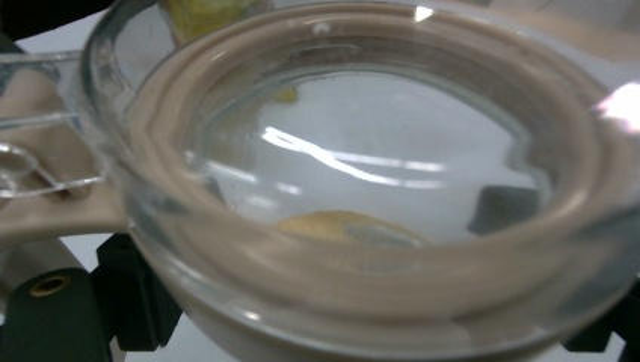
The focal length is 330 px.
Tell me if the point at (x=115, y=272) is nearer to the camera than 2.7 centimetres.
no
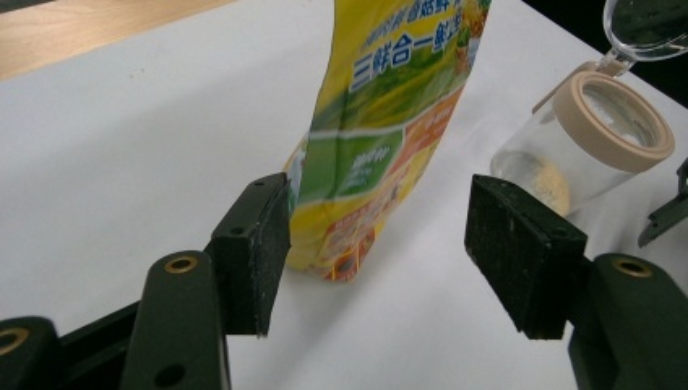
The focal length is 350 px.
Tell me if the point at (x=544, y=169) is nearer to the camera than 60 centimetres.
yes
